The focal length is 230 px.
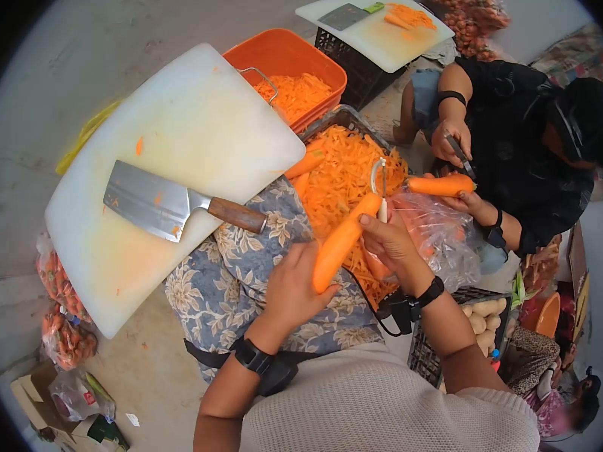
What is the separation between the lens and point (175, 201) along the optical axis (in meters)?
0.328

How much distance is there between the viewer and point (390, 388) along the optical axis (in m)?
0.195

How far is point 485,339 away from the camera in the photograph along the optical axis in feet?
1.974

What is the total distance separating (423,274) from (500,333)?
81.2cm

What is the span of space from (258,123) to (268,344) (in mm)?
344

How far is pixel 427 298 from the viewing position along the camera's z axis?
0.988 ft

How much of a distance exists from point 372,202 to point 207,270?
286 millimetres

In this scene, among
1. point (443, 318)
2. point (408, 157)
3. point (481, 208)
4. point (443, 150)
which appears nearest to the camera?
point (443, 318)

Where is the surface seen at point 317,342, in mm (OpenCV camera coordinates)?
(24, 186, 337)

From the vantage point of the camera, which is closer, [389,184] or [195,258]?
[195,258]

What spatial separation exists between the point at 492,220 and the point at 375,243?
344mm

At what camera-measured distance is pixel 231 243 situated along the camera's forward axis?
372 mm

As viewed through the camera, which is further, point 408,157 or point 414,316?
point 408,157

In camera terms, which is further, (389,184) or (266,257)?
(389,184)

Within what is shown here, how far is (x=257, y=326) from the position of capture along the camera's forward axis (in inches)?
12.03

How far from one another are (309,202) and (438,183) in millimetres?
315

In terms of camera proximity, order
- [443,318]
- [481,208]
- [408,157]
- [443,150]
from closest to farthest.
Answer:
[443,318], [443,150], [481,208], [408,157]

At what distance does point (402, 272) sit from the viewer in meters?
0.321

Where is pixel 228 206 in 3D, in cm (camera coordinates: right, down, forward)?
(-10.6, -2.9, 32.3)

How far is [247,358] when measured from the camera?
280 millimetres

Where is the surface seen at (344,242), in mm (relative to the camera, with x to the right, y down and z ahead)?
(60, 23, 321)

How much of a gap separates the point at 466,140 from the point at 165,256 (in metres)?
0.565

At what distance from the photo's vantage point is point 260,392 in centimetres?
27.1
